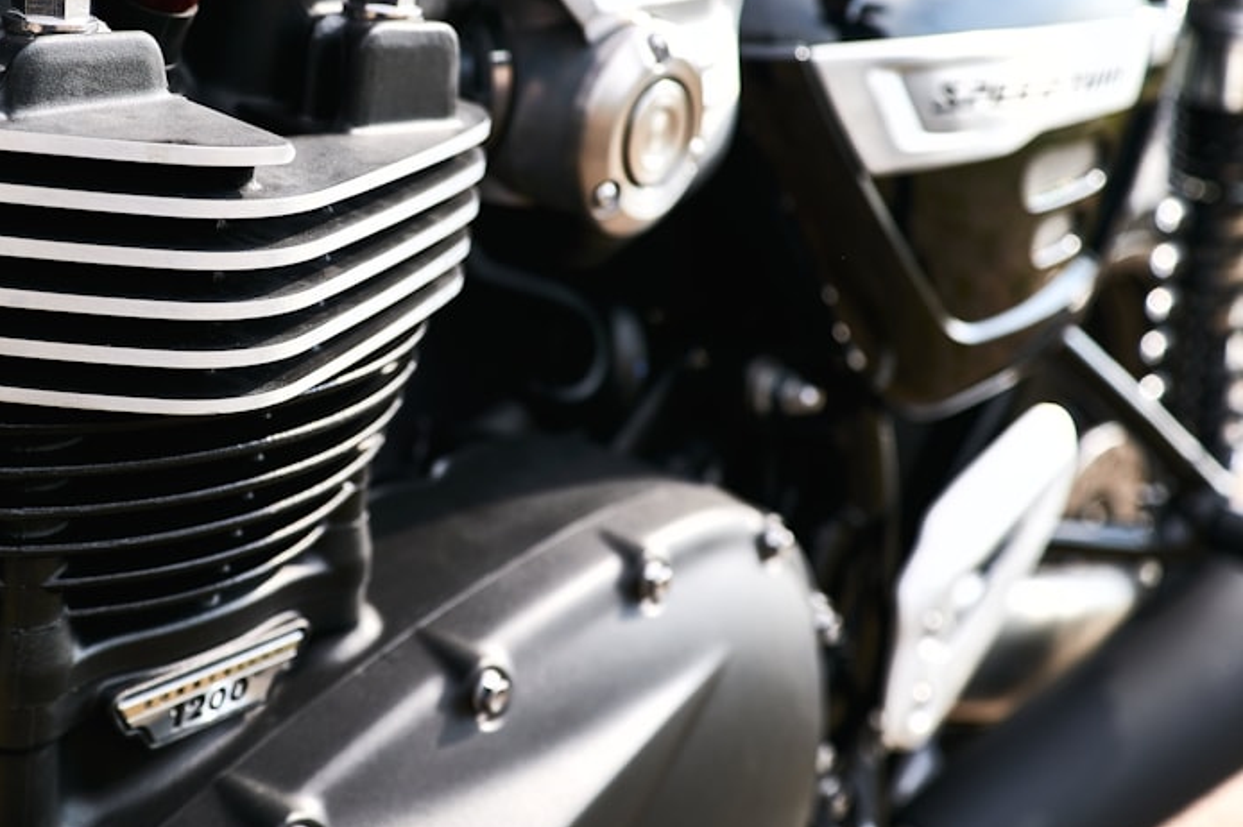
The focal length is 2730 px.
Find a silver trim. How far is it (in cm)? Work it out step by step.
Pixel: (978, 86)
Opposite edges: (835, 111), (1147, 61)
Span in the image = √((1147 - 835)² + (111 - 61)²) = 316 px
Physical span ≈ 15.3 cm
Distance from the camera = focal length · physical span / span in the image = 2730 · 15.3 / 316 = 132.2 cm
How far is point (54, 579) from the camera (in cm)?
94.7
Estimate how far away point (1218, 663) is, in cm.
159.9
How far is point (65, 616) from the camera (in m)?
0.961
